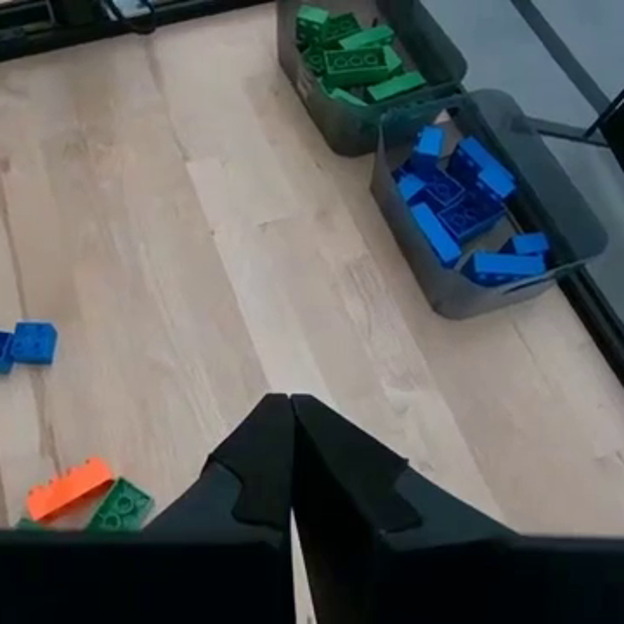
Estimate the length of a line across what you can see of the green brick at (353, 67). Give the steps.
Real size ~ 6.5 cm
Edges: (325, 69), (384, 66)
Size in the image = sqrt((384 - 325)**2 + (69 - 66)**2) = 59 px
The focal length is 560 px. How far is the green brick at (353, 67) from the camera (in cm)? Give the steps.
Depth = focal length * real size / size in the image = 560 * 6.5 / 59 = 61.7 cm
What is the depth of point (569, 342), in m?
0.515
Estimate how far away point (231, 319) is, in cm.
52.0
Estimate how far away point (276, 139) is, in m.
0.611
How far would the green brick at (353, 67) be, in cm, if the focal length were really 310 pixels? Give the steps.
Depth = focal length * real size / size in the image = 310 * 6.5 / 59 = 34.2 cm
